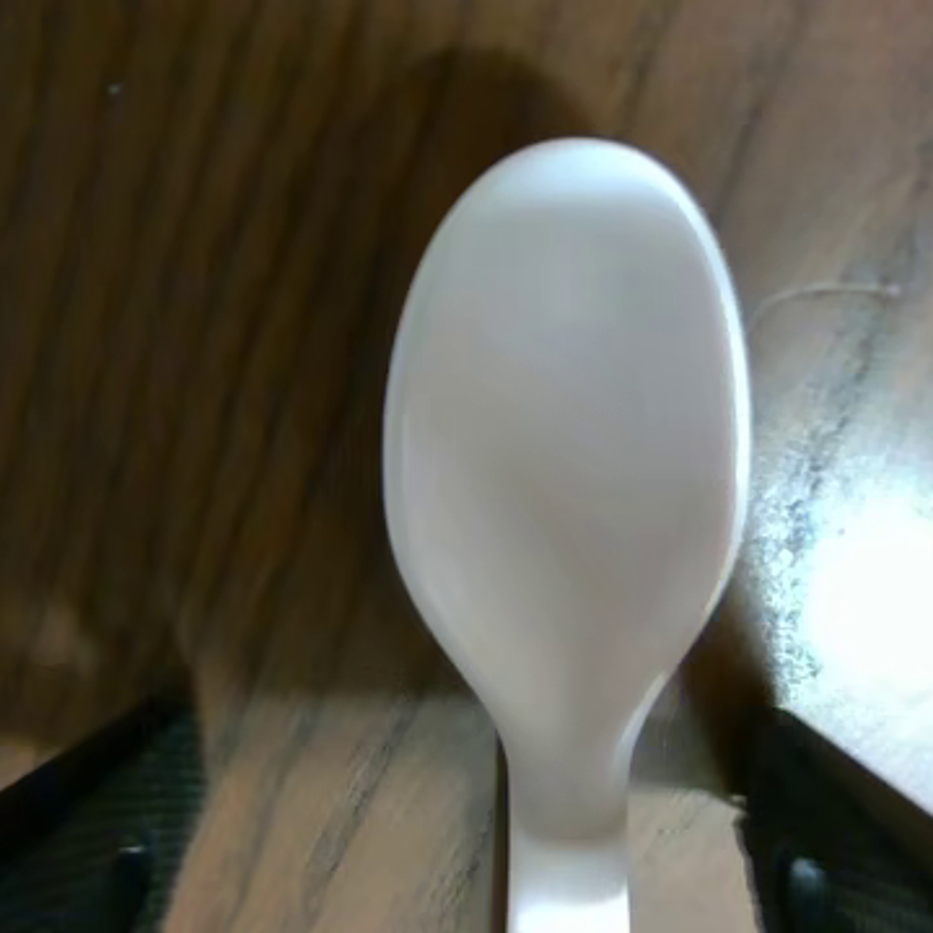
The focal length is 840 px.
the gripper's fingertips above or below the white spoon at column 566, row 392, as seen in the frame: Below
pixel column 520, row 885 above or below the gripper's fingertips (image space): Below
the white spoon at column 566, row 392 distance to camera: 3 inches
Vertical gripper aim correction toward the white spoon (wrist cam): Up
